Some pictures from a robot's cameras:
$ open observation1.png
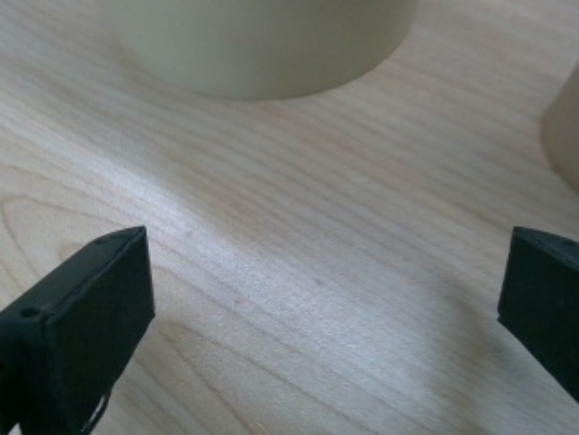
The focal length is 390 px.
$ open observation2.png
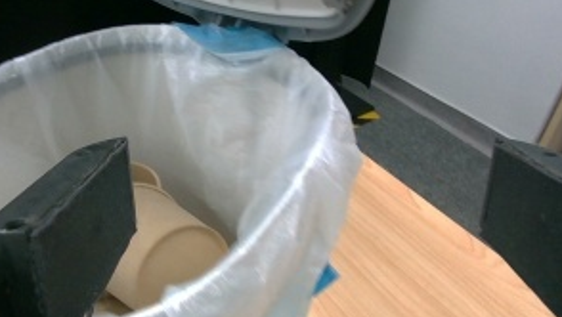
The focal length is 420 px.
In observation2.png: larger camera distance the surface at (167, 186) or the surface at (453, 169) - the surface at (453, 169)
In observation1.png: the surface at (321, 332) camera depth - 11 centimetres
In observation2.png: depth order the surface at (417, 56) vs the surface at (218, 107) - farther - the surface at (417, 56)
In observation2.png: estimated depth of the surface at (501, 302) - 40 centimetres
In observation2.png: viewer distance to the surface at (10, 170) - 25 centimetres
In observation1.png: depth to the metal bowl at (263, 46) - 12 centimetres
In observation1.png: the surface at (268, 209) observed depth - 12 centimetres
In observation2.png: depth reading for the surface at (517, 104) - 142 centimetres
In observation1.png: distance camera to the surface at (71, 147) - 13 centimetres
